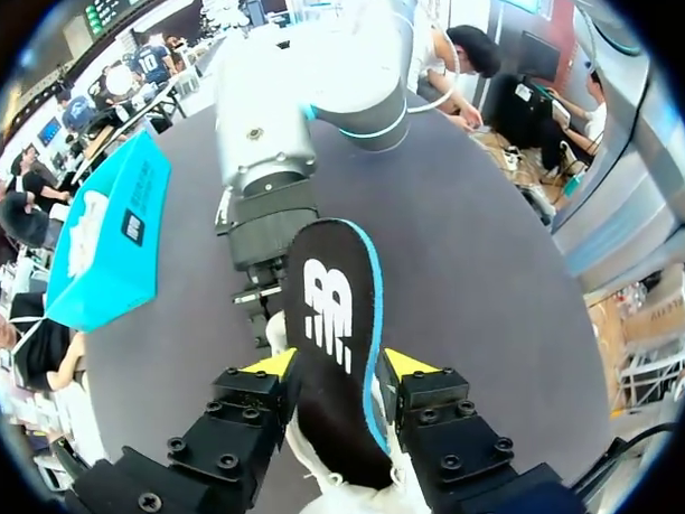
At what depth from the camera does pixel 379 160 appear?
37.1 centimetres

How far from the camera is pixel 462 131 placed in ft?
1.310

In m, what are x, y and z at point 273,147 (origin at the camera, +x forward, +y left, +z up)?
(0.177, 0.057, 0.092)

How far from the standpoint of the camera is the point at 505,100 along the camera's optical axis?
1198mm

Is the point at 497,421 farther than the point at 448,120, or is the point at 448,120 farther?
the point at 448,120

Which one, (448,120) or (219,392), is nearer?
(219,392)

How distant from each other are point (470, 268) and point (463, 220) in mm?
75

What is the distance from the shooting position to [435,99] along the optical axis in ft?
3.169

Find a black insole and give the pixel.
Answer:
(327, 311)

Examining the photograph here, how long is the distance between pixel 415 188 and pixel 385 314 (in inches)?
7.69

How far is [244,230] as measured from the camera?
159 mm

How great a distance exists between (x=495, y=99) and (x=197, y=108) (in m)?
2.532

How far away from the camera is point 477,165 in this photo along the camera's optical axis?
354 mm

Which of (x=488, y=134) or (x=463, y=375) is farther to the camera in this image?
(x=488, y=134)

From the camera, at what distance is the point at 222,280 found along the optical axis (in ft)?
0.987

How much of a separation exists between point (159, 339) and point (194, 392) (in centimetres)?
10.5

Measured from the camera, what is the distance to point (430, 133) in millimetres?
397

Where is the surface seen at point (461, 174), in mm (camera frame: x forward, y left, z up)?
(346, -200, 140)
